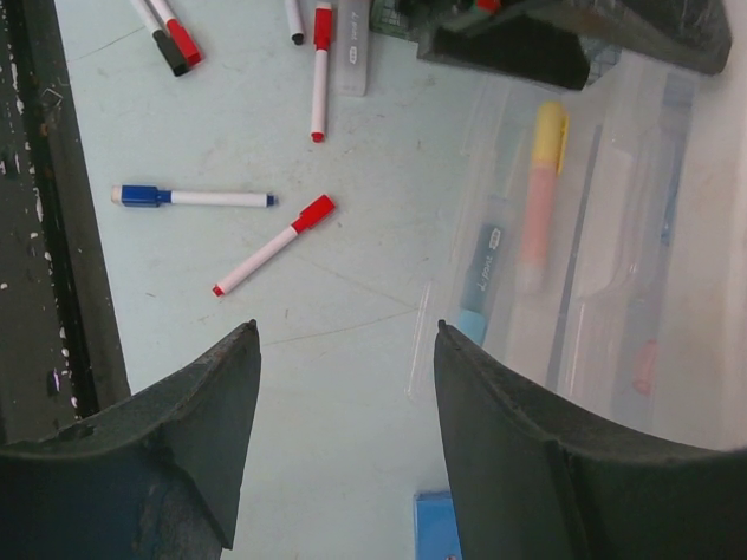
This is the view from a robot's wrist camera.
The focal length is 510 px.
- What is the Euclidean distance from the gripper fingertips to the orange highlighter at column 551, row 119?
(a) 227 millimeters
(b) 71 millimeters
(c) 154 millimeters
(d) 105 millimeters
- (a)
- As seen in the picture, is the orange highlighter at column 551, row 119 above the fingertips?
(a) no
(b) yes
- (b)
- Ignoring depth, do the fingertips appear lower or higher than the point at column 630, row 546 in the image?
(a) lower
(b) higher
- (b)
